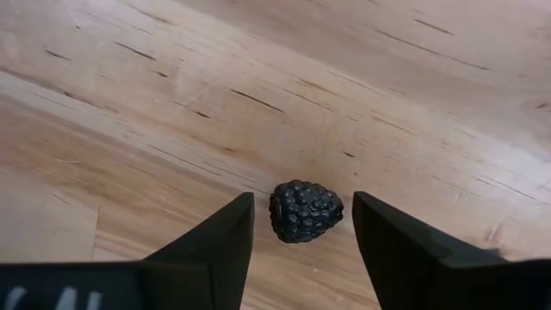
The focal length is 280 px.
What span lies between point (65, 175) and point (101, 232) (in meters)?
0.031

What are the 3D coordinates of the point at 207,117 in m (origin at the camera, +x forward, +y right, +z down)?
(0.105, -0.028, -0.014)

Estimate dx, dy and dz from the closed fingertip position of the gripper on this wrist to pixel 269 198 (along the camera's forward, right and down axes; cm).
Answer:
(0.7, -1.5, -0.1)

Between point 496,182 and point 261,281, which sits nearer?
point 496,182

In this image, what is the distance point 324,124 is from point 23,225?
14.7cm

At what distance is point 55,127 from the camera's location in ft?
0.362

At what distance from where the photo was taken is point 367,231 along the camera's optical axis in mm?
91

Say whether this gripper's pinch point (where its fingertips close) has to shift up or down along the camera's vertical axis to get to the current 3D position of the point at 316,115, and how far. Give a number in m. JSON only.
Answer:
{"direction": "up", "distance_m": 0.033}

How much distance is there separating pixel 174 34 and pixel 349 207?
0.303 ft

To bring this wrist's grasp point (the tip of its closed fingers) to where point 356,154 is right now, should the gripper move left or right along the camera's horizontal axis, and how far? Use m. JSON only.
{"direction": "right", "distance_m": 0.018}

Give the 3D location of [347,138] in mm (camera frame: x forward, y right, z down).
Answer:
(104, 25, -6)

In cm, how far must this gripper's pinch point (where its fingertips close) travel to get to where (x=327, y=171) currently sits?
1.4

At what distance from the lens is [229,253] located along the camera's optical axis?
0.235 ft

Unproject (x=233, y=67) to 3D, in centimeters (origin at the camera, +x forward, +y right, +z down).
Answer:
(9.7, -1.6, -3.0)

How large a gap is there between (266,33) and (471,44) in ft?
0.218

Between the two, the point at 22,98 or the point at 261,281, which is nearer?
the point at 22,98

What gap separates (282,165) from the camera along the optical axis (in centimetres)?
11.0

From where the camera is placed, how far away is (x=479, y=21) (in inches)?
3.42

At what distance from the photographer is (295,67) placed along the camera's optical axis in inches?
3.76

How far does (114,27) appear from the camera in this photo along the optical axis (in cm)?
9.4

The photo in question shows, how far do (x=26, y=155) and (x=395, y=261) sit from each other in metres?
0.146

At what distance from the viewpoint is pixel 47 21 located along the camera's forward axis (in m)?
0.095

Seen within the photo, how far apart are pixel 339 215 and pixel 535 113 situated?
0.077 meters

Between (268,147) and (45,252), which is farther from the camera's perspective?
(45,252)

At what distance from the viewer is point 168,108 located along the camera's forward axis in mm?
104
